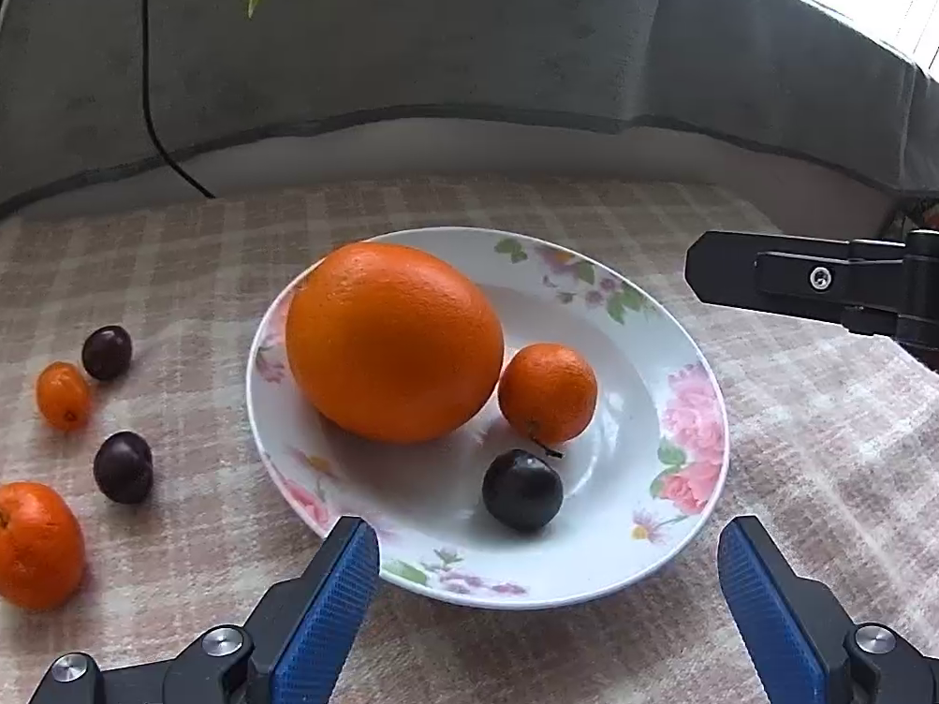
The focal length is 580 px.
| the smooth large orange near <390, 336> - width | 2.8 in. |
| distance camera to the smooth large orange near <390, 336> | 6.4 in. |
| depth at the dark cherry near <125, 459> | 6.0 in. |
